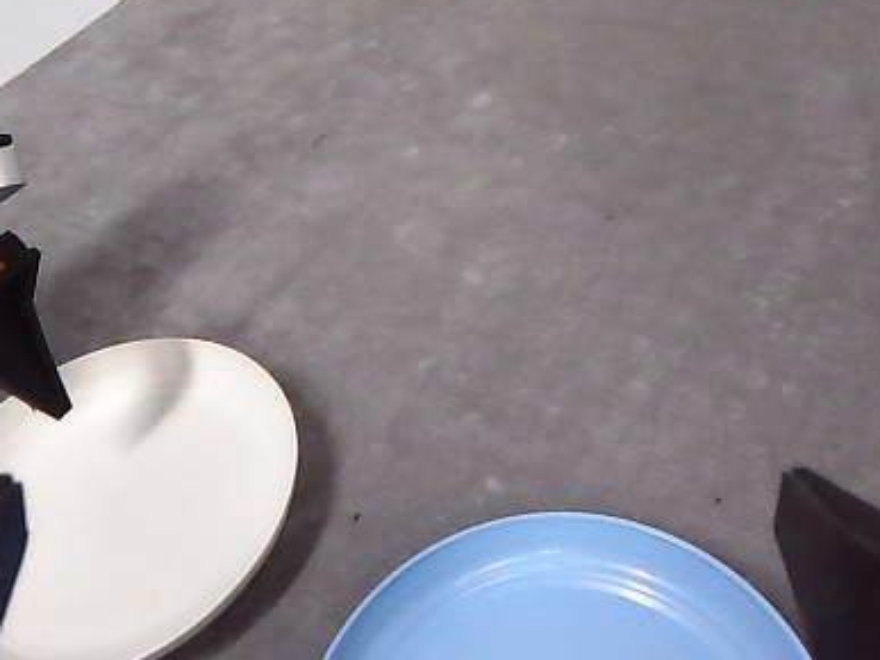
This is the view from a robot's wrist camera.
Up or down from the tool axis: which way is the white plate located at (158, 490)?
It's down.

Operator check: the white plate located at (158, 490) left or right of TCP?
It's left for the white plate located at (158, 490).

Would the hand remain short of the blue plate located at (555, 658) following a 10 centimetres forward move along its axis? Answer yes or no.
yes

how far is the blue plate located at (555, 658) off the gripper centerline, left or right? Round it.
Should be 6 centimetres right.

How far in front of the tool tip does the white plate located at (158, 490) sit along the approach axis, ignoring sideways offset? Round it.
About 34 centimetres.

